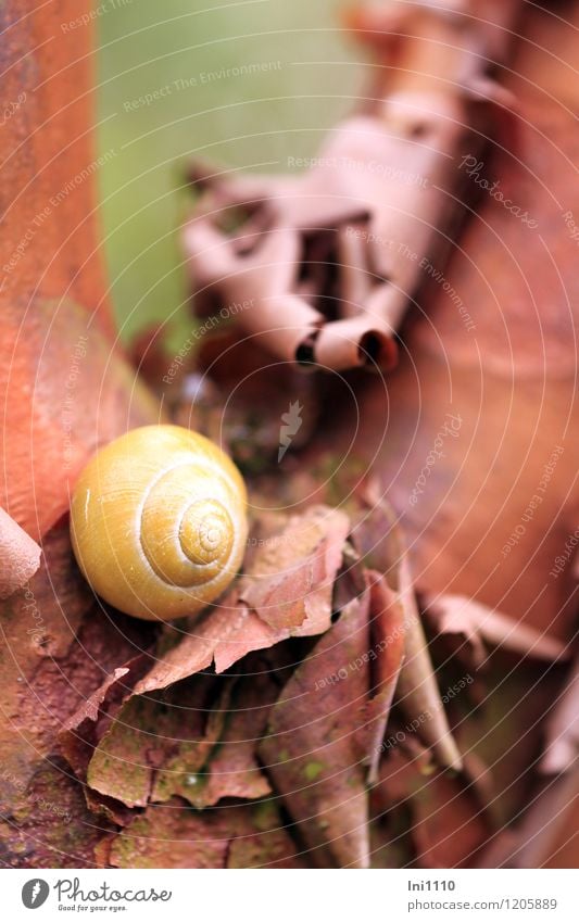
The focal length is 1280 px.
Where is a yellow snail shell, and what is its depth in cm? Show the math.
Pixel: (160, 521)
Opposite edges: (151, 619), (166, 426)
Size in pixels = √((166 − 151)² + (619 − 426)²) = 194 px
Real size ≈ 2.1 cm
Distance = focal length × real size ÷ size in pixels = 1280 × 2.1 ÷ 194 = 13.9 cm
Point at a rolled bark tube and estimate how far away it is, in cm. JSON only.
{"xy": [355, 344], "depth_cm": 14.6}
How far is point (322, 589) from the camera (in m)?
0.136
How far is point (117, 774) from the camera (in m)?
0.132
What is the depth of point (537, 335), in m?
0.164
